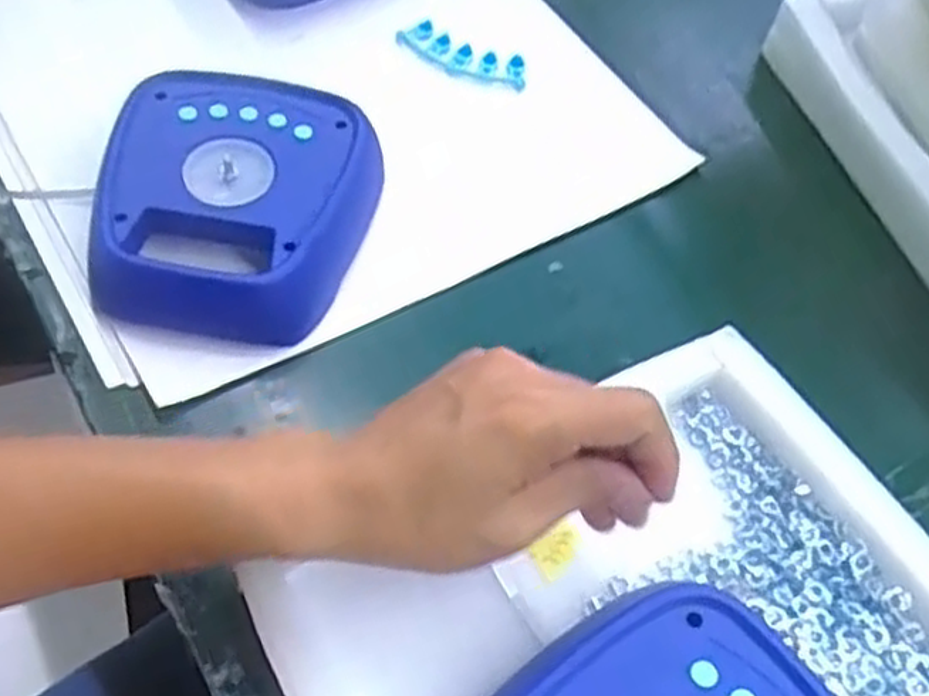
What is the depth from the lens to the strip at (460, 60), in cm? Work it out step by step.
Edges: (396, 31), (526, 82)
Actual size across the view ≈ 9.6 cm
Size in pixels = √((526 - 396)² + (82 - 31)²) = 140 px
Focal length ≈ 970 px
Depth = focal length × actual size / size in pixels = 970 × 9.6 / 140 = 66.5 cm
